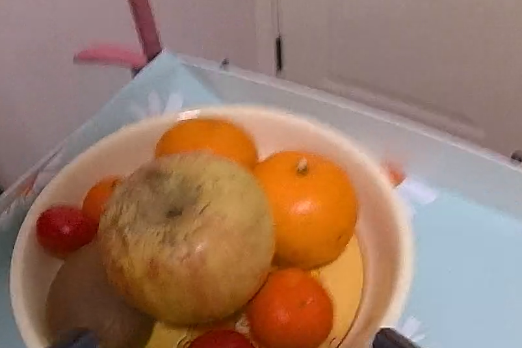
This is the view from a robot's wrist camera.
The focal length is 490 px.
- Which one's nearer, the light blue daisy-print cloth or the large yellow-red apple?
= large yellow-red apple
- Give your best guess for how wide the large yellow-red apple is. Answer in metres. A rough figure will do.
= 0.07
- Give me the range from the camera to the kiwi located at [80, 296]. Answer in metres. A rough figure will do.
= 0.21
